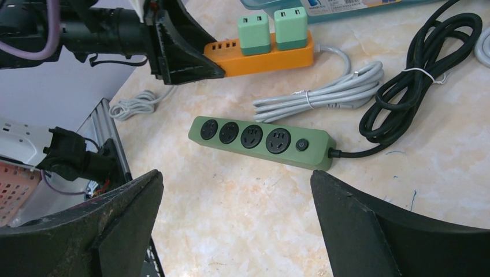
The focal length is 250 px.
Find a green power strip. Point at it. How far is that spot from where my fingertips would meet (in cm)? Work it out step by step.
Where the fingertips would meet: at (238, 174), depth: about 14.9 cm
Green power strip: at (294, 146), depth: about 31.4 cm
Forward = object depth - fingertip depth = 31.4 - 14.9 = 16.5 cm
Right of the fingertips: about 6.6 cm
Down from the fingertips: about -1.2 cm
Total distance = sqrt(forward^2 + right^2 + down^2) = sqrt(16.5^2 + 6.6^2 + (-1.2)^2) = 17.8 cm
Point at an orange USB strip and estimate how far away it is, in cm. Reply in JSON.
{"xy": [238, 64], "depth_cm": 35.4}
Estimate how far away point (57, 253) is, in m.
0.06
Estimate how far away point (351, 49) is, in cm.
35.4
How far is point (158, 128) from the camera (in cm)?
55.5
